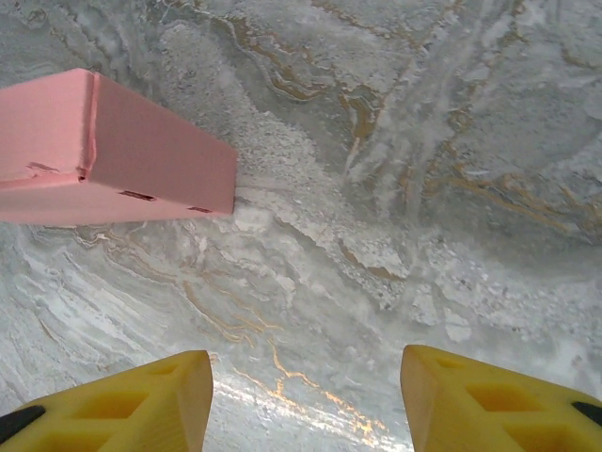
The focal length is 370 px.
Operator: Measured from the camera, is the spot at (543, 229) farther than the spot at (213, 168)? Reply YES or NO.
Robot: NO
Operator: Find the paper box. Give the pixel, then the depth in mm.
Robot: (113, 151), 140 mm
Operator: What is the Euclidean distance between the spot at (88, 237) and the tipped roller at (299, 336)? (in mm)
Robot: I don't see the tipped roller anywhere in the frame.
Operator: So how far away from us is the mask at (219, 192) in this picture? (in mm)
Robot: I don't see the mask anywhere in the frame.
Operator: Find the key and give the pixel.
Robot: I don't see a key.
